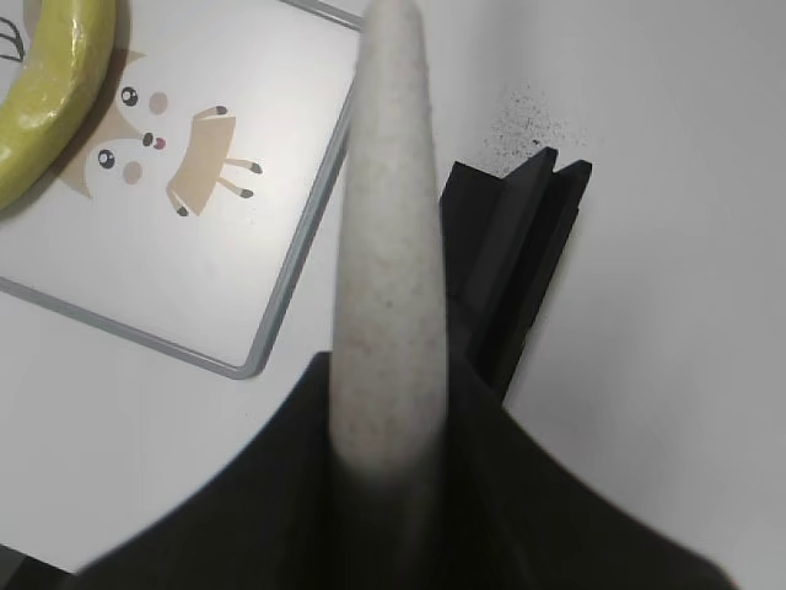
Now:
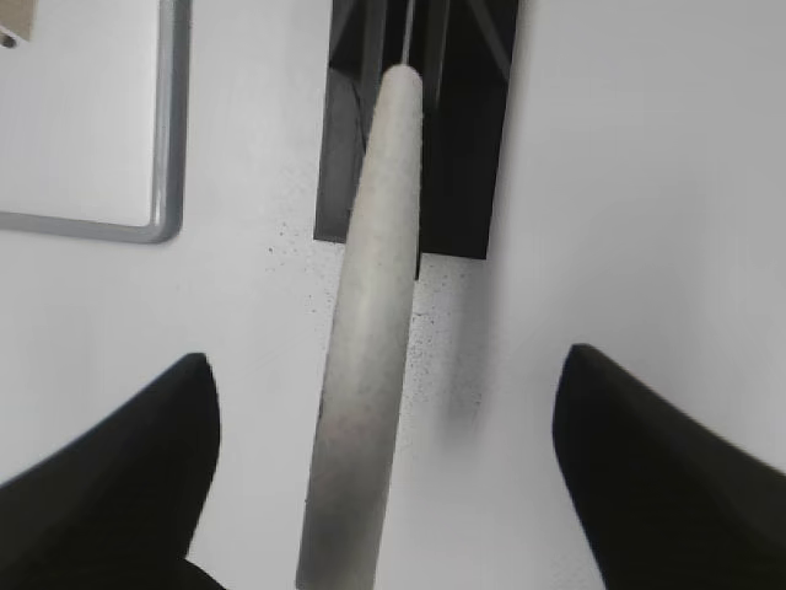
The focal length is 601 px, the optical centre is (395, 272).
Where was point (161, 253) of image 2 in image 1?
[248, 388]
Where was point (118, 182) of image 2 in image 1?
[235, 332]
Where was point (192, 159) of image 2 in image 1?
[292, 328]
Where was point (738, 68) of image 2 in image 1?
[688, 375]
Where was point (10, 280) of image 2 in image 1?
[129, 377]
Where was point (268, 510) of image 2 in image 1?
out of view
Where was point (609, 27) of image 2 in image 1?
[607, 324]
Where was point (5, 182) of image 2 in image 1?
[152, 309]
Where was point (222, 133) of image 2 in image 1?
[320, 316]
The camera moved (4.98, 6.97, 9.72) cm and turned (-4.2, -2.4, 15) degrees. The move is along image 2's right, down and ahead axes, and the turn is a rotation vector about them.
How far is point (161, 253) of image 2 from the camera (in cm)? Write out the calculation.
Match in image 1: (248, 388)
Lens distortion: small
With the camera's turn undone = (248, 388) rotated by (4.2, 2.4, -15) degrees = (304, 373)
Disparity in x = 304 - 161 = 143 px
Pixels from centre = 304 - 395 = -91 px
Depth = (focal length * move right - pixels from centre * move ahead) / disparity = (601 * 4.98 - (-91) * 9.72) / 143 = (2992.98 - (-884.52)) / 143 = 3877.5 / 143 = 27.1 cm
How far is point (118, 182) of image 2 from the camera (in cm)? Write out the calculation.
Match in image 1: (235, 332)
Lens distortion: small
With the camera's turn undone = (235, 332) rotated by (4.2, 2.4, -15) degrees = (277, 323)
Disparity in x = 277 - 118 = 159 px
Pixels from centre = 277 - 395 = -118 px
Depth = (focal length * move right - pixels from centre * move ahead) / disparity = (601 * 4.98 - (-118) * 9.72) / 159 = (2992.98 - (-1146.96)) / 159 = 4139.94 / 159 = 26.0 cm
